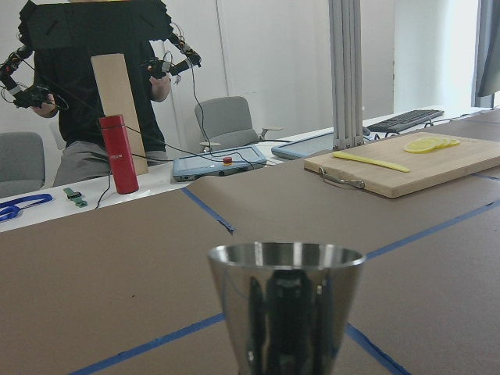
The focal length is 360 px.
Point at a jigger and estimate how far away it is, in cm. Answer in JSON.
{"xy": [285, 293], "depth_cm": 18.2}
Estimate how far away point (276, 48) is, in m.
2.815
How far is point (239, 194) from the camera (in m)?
0.627
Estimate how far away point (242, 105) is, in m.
2.589
